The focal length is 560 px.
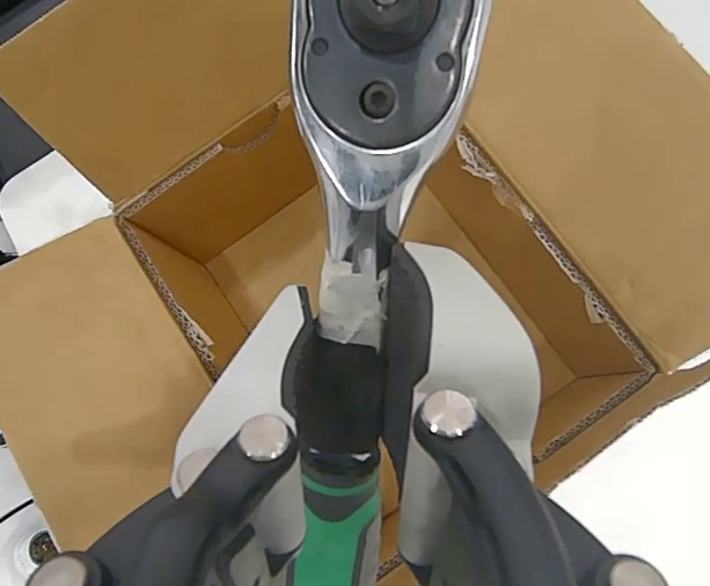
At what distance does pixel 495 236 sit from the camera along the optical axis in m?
0.45

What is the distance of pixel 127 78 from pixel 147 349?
16.9 cm

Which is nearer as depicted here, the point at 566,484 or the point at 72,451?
the point at 72,451

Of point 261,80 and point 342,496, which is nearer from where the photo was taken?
point 342,496

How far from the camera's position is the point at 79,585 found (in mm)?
73

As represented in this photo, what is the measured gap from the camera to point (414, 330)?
99mm

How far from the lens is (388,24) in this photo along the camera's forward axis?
8.5cm

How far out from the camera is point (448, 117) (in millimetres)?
92

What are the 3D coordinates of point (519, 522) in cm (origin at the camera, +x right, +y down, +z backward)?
(2.0, 3.0, -7.1)

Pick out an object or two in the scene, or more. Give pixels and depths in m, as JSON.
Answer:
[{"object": "box", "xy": [643, 175], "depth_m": 0.323}, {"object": "ratchet wrench", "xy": [392, 46], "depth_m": 0.088}]

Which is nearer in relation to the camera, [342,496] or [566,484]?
[342,496]

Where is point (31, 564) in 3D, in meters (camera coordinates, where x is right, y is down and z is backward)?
(-0.450, 0.384, -0.798)

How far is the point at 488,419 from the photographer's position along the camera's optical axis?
0.09m

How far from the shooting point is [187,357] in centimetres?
36.2

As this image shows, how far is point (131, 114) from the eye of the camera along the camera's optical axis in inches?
14.01

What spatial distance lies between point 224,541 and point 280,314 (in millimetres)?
47

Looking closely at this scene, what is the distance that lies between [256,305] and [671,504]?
0.40 m

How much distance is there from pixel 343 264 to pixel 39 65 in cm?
30.3
